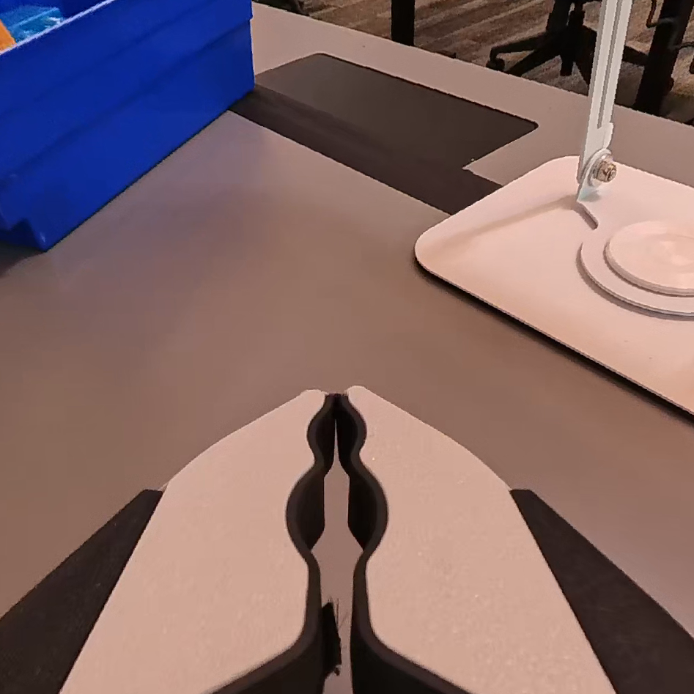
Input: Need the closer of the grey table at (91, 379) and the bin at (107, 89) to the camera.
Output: Looks like the grey table.
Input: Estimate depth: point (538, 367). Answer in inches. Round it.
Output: I'd estimate 11 inches.
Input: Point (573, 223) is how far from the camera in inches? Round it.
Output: I'd estimate 14 inches.
